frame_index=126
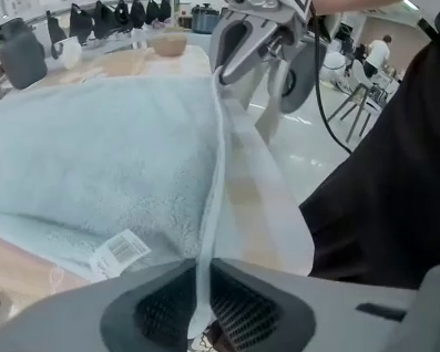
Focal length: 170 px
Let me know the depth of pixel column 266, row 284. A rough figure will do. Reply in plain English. Pixel column 266, row 284 appears at a camera distance of 7 centimetres.
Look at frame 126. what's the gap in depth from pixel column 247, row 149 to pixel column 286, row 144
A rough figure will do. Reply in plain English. How much farther pixel column 286, row 144 is than pixel column 247, row 149 from the camera: 151 centimetres.
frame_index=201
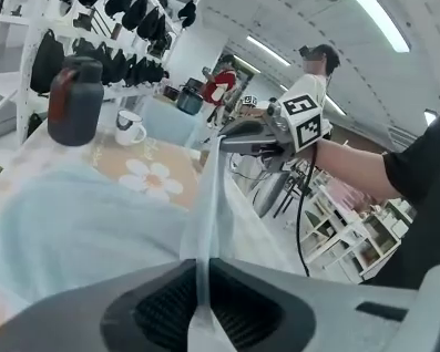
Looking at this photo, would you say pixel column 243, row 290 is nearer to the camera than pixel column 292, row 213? Yes.
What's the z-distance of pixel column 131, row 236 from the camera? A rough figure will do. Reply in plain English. From where the picture was taken, pixel column 131, row 236 is about 25 centimetres away.
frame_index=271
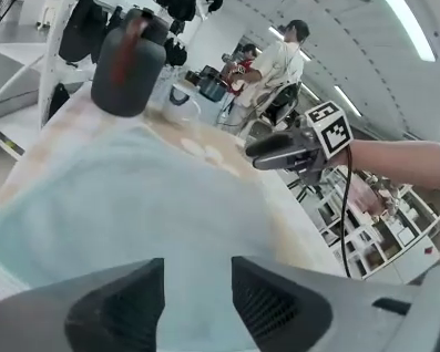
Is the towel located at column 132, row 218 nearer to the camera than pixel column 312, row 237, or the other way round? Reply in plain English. Between pixel column 312, row 237 and the towel located at column 132, row 218, the one more in the foreground is the towel located at column 132, row 218.
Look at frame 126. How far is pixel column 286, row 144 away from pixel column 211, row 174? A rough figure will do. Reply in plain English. The segment joining pixel column 286, row 144 and pixel column 211, row 174 has a length of 174 centimetres.
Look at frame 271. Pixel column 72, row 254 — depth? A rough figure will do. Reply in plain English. The distance between the lens and pixel column 72, row 254 is 10 centimetres.
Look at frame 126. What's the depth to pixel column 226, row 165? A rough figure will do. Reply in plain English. The picture puts pixel column 226, row 165 at a depth of 18 centimetres.
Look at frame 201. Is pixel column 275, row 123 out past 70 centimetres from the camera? No.
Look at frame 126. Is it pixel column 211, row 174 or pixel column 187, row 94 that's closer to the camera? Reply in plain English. From the camera's viewpoint, the closer of pixel column 211, row 174 and pixel column 187, row 94 is pixel column 211, row 174.
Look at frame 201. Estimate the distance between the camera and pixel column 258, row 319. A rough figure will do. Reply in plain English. Pixel column 258, row 319 has a depth from the camera of 6 centimetres.
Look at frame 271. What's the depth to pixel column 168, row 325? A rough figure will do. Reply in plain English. Relative to the camera, pixel column 168, row 325 sits at a depth of 12 centimetres.
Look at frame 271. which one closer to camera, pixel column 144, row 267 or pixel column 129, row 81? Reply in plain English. For pixel column 144, row 267 versus pixel column 129, row 81, closer to the camera is pixel column 144, row 267.
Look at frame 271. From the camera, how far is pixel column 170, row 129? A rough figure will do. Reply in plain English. Pixel column 170, row 129 lies at roughly 41 centimetres from the camera.
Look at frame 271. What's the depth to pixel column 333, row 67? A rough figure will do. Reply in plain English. Pixel column 333, row 67 is at a depth of 343 centimetres.
